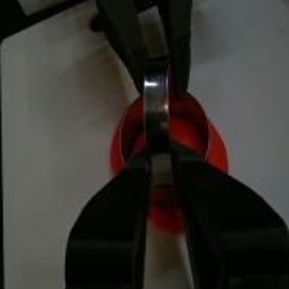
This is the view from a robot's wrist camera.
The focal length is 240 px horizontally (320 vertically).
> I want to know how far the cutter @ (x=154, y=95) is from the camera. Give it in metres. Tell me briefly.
The cutter @ (x=154, y=95) lies at roughly 0.112 m from the camera.
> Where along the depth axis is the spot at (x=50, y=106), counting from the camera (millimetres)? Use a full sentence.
Looking through the camera, the spot at (x=50, y=106) is about 219 mm away.
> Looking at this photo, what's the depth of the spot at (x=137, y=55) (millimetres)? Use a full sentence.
The distance between the lens and the spot at (x=137, y=55) is 142 mm.
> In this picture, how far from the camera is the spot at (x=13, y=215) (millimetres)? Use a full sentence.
The camera sees the spot at (x=13, y=215) at a depth of 185 mm.
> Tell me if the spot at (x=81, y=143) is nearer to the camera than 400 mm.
Yes
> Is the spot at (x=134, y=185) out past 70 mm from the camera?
Yes
